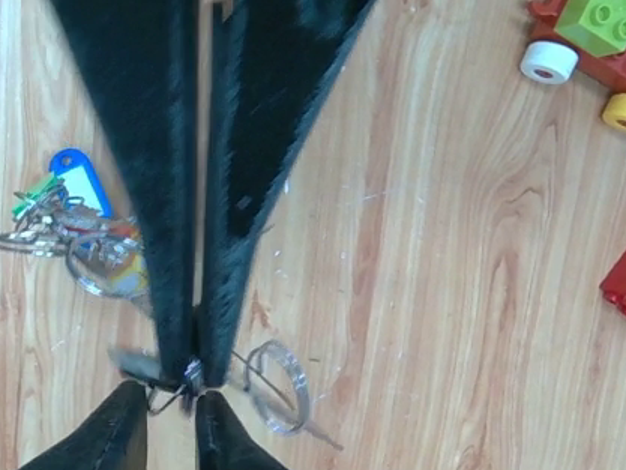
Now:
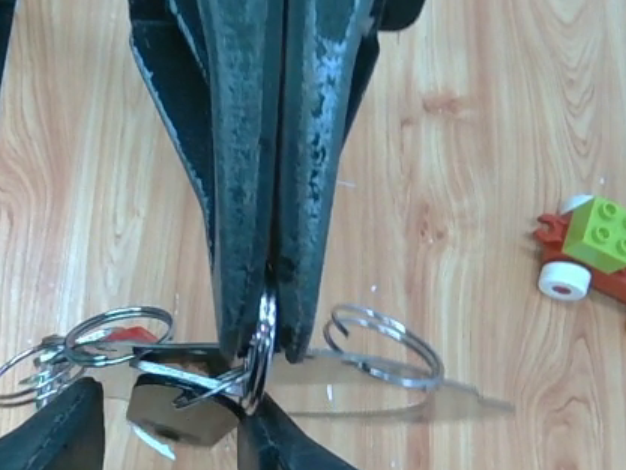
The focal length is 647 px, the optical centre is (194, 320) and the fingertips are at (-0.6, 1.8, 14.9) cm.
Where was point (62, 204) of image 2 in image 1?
out of view
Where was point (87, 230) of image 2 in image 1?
[18, 0]
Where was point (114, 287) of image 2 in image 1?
[55, 70]
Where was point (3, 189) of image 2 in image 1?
out of view
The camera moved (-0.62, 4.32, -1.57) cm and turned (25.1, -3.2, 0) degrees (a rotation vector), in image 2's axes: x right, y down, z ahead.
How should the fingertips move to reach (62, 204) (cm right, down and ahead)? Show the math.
Same point in image 1: out of view, so can't triangulate
Estimated depth ~ 37.8 cm
Right of the camera = (x - centre x) * depth / focal length = (62 - 194) * 37.8 / 647 = -7.7 cm
Down from the camera = (y - centre y) * depth / focal length = (204 - 320) * 37.8 / 647 = -6.8 cm
Offset = (right, down, depth) - fingertips = (-7.7, -6.8, 37.8) - (-0.6, 1.8, 14.9) = (-7.1, -8.6, 22.9) cm
If I closed now, would that point be between the fingertips? no
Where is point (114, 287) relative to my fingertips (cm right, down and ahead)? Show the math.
Same point in image 1: (55, 70)
Lens distortion: small
With the camera's turn undone = (55, 70) rotated by (-25.1, 3.2, 0) degrees = (101, 366)
Disparity in y = 366 - 287 = 79 px
Pixels from centre = 366 - 320 = 46 px
Depth = (focal length * move down - pixels from centre * move ahead) / disparity = (647 * 4.32 - 46 * (-1.57)) / 79 = (2795.04 - (-72.22)) / 79 = 2867.26 / 79 = 36.3 cm
Right of the camera = (x - centre x) * depth / focal length = (114 - 194) * 36.3 / 647 = -4.5 cm
Down from the camera = (y - centre y) * depth / focal length = (287 - 320) * 36.3 / 647 = -1.9 cm
Offset = (right, down, depth) - fingertips = (-4.5, -1.9, 36.3) - (-0.6, 1.8, 14.9) = (-3.9, -3.7, 21.4) cm
If I closed now, would that point be between the fingertips? no
